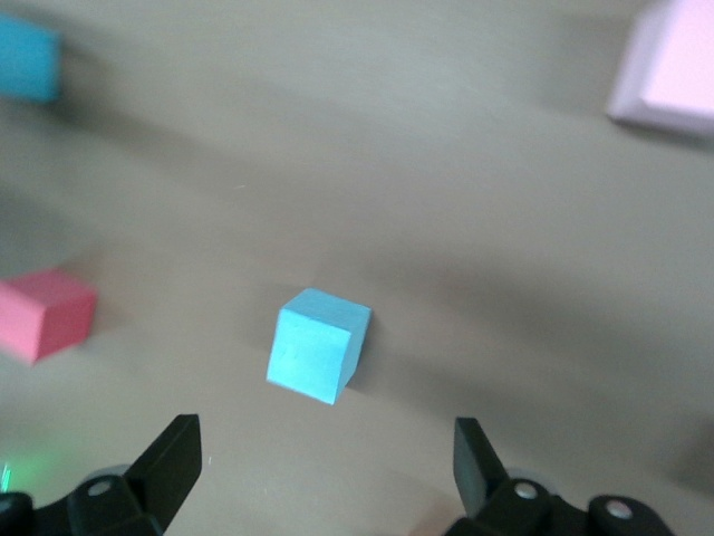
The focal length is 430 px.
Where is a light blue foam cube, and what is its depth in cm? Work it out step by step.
Position in the image: (28, 45)
Endpoints: (30, 24), (30, 99)
Size in pixels = 99 - 24 = 75 px
Actual size ~ 6.6 cm
Depth = focal length * actual size / size in pixels = 430 * 6.6 / 75 = 37.8 cm
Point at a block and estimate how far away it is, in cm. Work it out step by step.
Position in the image: (320, 329)
Endpoints: (299, 392), (333, 296)
Size in pixels = sqrt((333 - 299)**2 + (392 - 296)**2) = 102 px
Actual size ~ 8.3 cm
Depth = focal length * actual size / size in pixels = 430 * 8.3 / 102 = 35.0 cm
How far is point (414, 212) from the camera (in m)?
0.346
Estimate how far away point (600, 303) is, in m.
0.322
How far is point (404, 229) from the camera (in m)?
0.352
